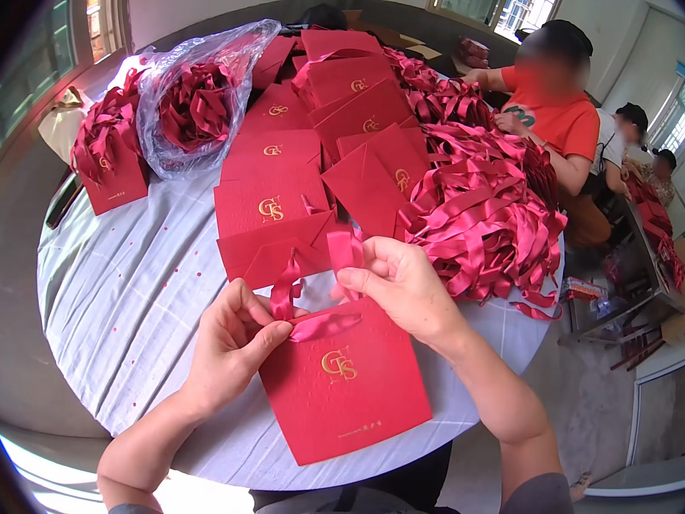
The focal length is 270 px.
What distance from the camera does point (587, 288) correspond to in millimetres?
1075

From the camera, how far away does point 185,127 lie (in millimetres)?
380

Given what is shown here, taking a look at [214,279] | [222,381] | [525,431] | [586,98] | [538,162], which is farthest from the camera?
[586,98]

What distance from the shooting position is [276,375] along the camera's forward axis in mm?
211

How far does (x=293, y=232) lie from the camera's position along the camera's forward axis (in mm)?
301

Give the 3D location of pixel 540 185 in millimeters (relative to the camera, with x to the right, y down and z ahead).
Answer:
(378, -141, 392)

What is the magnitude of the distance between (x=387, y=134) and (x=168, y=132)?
14.41 inches

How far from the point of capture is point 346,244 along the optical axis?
0.233m

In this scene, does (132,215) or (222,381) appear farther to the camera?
(132,215)

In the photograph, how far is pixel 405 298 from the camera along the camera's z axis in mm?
197

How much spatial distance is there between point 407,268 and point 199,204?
324mm

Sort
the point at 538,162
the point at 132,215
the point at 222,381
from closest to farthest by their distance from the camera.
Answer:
the point at 222,381
the point at 132,215
the point at 538,162

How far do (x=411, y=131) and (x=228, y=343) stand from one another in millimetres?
354

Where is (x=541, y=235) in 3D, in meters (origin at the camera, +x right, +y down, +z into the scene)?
(0.235, -0.026, 0.249)

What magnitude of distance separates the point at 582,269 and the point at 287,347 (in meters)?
2.151

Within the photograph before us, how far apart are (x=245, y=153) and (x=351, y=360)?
0.314 metres

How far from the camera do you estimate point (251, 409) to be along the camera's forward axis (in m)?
0.232

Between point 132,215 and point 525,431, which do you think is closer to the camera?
point 525,431

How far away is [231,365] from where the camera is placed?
0.172 m

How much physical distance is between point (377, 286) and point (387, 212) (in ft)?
0.443

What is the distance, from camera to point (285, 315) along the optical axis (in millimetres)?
220

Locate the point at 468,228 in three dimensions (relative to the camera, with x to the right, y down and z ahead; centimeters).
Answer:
(14.5, -3.4, 28.1)

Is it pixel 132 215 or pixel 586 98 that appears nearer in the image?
pixel 132 215
